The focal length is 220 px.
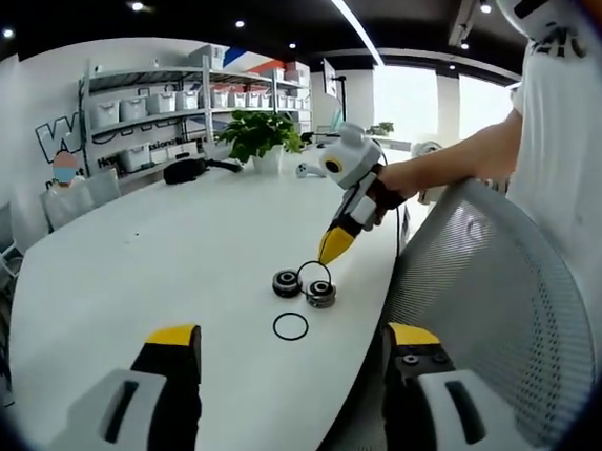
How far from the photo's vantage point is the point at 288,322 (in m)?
0.26

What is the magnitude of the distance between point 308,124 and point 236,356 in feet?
16.96

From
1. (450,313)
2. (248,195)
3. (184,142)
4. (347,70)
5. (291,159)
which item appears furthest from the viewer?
(347,70)

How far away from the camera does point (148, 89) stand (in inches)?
75.14

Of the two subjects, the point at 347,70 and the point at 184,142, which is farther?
the point at 347,70

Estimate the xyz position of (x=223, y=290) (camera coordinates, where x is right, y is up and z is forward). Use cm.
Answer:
(-11.9, -9.9, 31.5)

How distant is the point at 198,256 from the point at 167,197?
1.680 ft

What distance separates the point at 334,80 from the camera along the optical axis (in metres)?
1.90

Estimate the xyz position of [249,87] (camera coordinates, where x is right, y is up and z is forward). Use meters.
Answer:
(-0.924, 2.495, 3.369)

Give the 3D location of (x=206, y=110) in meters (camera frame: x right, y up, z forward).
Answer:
(-1.113, 1.360, 2.194)

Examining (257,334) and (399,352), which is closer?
(399,352)

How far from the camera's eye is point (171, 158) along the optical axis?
2261 millimetres

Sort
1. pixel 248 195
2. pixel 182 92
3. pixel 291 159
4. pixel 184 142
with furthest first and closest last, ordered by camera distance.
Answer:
pixel 184 142, pixel 182 92, pixel 291 159, pixel 248 195

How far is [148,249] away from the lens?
16.56 inches

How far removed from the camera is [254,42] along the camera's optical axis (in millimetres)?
3082

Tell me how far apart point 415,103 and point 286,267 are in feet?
18.94

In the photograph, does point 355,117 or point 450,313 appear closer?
point 450,313

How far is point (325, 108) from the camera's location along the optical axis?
5.32 m

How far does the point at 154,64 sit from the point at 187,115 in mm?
907

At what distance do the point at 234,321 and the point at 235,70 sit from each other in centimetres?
427.1

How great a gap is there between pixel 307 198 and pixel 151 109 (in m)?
2.16

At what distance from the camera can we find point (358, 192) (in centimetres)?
28.4

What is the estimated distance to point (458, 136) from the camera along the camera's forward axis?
4.12m
